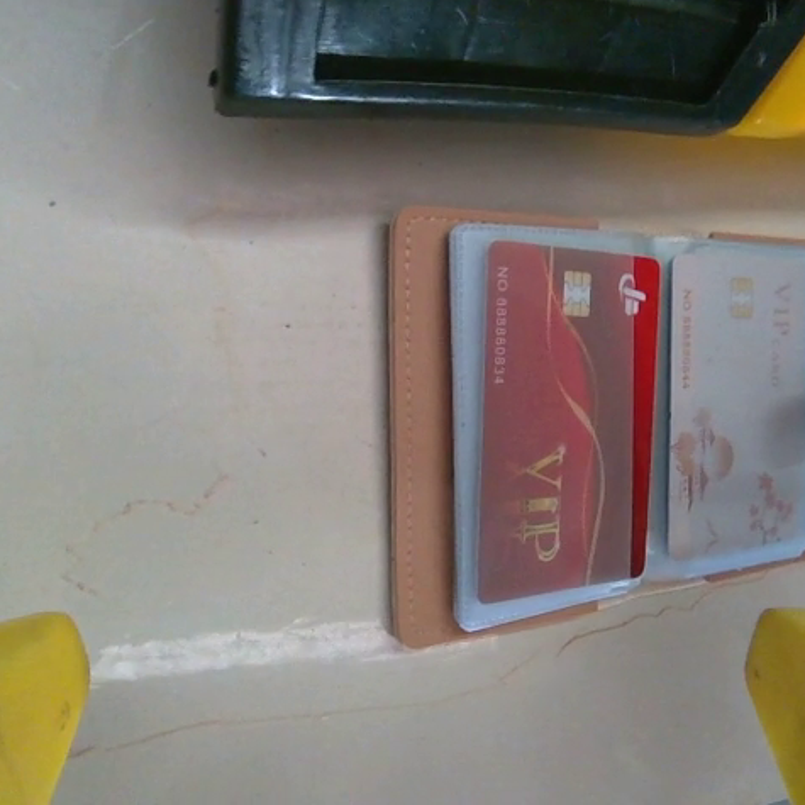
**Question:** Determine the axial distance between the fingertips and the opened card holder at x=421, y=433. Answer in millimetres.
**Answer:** ~67 mm

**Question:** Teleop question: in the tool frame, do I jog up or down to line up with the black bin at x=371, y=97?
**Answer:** up

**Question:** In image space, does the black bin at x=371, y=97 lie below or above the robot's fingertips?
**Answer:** above

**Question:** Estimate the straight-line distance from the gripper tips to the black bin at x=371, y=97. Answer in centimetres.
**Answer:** ~9 cm

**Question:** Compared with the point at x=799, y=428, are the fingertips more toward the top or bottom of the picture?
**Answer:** bottom

